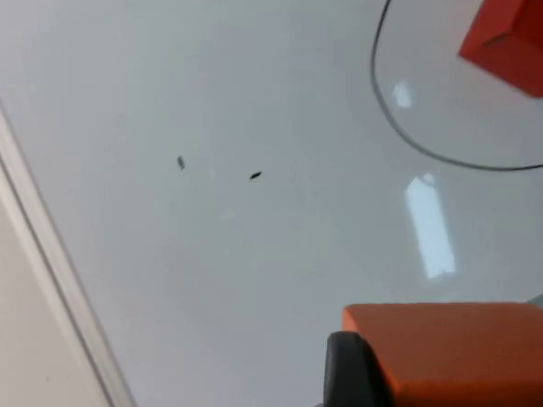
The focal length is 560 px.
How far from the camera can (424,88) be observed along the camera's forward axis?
11.52 inches

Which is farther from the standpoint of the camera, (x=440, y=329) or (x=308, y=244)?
(x=308, y=244)

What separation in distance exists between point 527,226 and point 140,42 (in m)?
0.224

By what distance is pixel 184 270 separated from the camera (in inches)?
11.36

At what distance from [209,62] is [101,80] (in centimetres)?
5.4

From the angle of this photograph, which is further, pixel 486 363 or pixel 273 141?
pixel 273 141

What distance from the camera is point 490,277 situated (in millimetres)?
304

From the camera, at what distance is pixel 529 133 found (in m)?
0.300

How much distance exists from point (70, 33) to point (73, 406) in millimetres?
188

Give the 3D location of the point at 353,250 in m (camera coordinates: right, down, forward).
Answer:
(0.044, 0.025, 0.296)

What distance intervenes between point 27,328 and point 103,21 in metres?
0.158

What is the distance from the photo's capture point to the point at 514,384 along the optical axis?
94 mm

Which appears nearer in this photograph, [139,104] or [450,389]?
[450,389]

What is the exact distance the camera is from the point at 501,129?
29.8 cm

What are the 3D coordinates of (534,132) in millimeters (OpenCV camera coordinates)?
(139, -38, 300)

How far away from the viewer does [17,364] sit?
28.7cm

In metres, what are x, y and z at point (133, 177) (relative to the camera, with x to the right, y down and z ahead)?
(-0.069, -0.013, 0.284)

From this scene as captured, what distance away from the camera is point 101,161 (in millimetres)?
282

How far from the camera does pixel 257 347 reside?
0.294m

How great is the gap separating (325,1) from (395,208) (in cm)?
11.1

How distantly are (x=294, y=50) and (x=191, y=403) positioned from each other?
0.622 ft

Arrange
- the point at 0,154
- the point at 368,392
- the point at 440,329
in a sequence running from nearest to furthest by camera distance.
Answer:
1. the point at 368,392
2. the point at 440,329
3. the point at 0,154

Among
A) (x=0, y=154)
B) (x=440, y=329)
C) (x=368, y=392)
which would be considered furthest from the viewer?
(x=0, y=154)
